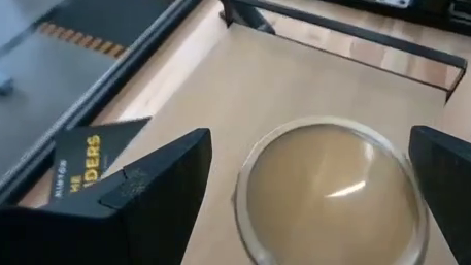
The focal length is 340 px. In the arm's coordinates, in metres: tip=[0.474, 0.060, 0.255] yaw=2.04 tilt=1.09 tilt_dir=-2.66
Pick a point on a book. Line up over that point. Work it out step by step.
Book: at (90, 146)
Going straight down, the gripper lands: below the image
Offset right in the image: about -0.227 m
Offset up in the image: about 0.138 m
Image right, in the arm's axes = (cos(yaw), sin(yaw)) = (cos(2.04), sin(2.04)) = (-0.452, 0.892)
Image up, in the arm's axes = (-sin(yaw), cos(yaw)) = (-0.892, -0.452)
Move = offset right * image right + offset up * image up = -0.227 * (-0.452, 0.892) + 0.138 * (-0.892, -0.452) = (-0.020, -0.265) m
Target = tip + move = (0.474, 0.060) + (-0.020, -0.265) = (0.454, -0.205) m
Distance to move = sqrt((-0.020)^2 + (-0.265)^2) = 0.266 m
Already lined up (within 0.02 m)? 0.266 >= 0.02, so no
